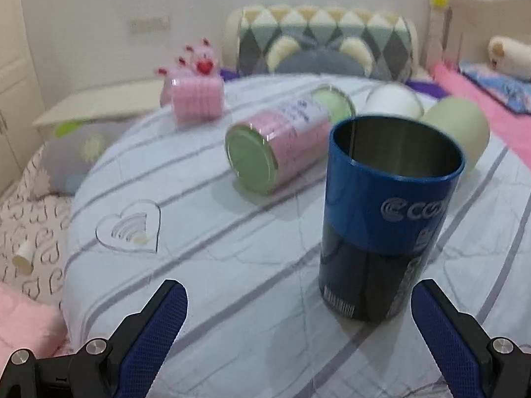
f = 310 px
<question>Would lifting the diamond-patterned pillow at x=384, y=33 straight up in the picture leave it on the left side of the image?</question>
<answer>no</answer>
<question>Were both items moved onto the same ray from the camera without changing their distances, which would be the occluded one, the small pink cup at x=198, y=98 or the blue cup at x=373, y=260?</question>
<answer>the small pink cup</answer>
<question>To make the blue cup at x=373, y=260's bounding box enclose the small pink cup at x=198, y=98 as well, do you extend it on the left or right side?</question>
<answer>left</answer>
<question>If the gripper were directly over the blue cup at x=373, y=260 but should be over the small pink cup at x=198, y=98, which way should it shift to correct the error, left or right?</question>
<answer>left</answer>
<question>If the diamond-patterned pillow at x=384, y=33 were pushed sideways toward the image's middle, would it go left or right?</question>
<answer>left</answer>
